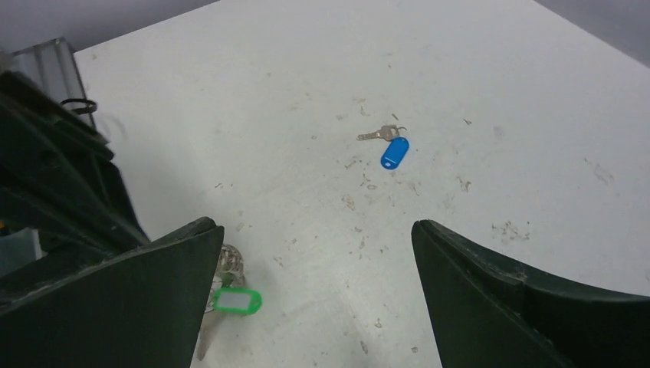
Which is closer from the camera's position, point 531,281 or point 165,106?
point 531,281

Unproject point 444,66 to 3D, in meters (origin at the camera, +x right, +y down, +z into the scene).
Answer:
(0.178, -0.170, 0.482)

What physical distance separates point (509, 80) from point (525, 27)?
5.24 inches

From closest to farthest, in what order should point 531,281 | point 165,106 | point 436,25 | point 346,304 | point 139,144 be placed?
point 531,281
point 346,304
point 139,144
point 165,106
point 436,25

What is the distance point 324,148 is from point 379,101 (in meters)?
0.108

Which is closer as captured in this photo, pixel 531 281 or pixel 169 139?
pixel 531 281

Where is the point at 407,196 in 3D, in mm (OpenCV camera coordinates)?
(95, 15, 373)

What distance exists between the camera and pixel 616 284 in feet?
1.034

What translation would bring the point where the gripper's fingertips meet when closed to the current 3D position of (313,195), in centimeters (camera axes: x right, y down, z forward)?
(-0.7, -0.4, 22.9)

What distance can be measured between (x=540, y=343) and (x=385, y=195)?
31.3 centimetres

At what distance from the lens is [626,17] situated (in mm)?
491

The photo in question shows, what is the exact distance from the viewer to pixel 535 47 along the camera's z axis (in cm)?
49.8

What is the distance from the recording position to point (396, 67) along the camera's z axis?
1.587ft

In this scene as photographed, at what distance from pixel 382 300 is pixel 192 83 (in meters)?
0.393

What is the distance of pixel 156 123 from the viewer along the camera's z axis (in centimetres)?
44.6

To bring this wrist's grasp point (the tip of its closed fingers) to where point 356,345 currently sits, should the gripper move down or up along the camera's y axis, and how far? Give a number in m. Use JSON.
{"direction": "down", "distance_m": 0.127}

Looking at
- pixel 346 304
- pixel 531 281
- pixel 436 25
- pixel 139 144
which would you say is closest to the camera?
pixel 531 281

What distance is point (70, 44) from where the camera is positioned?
55.4cm

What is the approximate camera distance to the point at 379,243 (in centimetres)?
34.6

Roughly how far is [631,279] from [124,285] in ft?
1.392

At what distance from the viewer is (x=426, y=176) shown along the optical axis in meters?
0.386

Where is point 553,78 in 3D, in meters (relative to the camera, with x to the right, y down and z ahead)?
(0.324, -0.147, 0.462)

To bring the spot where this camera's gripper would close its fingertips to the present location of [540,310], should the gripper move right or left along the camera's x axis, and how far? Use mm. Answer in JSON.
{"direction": "right", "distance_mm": 45}

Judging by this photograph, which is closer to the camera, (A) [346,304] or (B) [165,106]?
(A) [346,304]

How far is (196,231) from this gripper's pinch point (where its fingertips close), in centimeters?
5.1

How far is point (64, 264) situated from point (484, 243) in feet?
1.436

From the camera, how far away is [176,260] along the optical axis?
106mm
